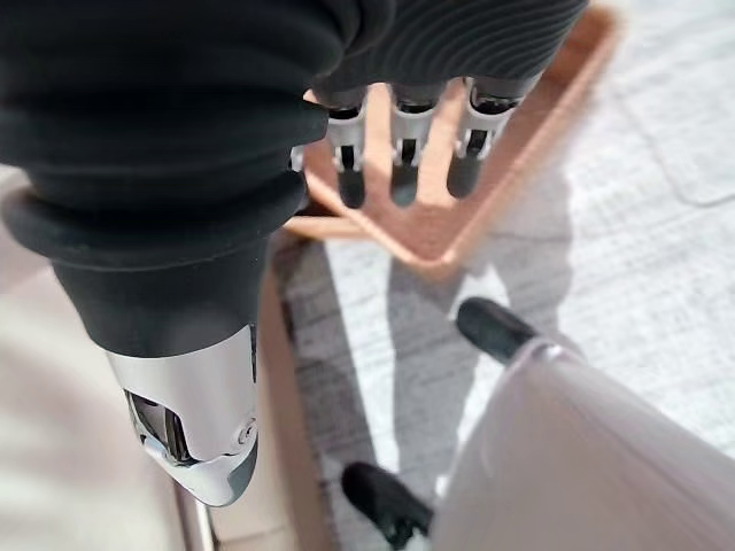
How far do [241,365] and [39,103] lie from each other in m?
0.05

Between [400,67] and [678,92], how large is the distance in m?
0.68

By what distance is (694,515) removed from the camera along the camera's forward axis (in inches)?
5.37

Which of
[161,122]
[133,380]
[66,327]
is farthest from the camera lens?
[66,327]

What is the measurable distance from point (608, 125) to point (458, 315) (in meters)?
0.35

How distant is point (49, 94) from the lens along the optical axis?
0.131ft

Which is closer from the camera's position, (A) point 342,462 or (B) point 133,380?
(B) point 133,380

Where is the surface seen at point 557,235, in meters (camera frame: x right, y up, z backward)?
(0.307, 0.085, -0.538)

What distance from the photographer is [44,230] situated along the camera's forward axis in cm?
4.8

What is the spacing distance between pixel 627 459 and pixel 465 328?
1.284 feet

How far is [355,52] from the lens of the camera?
6.9 centimetres

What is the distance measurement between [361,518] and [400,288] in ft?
1.22

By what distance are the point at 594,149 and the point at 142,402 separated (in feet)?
2.16

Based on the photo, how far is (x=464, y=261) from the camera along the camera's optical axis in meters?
0.57

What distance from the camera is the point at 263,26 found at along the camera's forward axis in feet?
0.15

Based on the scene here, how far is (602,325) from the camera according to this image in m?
0.51

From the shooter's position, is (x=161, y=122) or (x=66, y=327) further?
(x=66, y=327)

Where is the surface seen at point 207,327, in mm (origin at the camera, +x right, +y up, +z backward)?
(-25, -6, -64)

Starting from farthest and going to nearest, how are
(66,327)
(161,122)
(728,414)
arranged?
(728,414), (66,327), (161,122)

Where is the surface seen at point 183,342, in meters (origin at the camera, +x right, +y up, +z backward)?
(-0.029, -0.009, -0.062)

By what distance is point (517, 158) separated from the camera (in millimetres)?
382

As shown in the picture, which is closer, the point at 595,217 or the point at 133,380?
the point at 133,380

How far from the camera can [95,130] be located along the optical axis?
4.2 cm
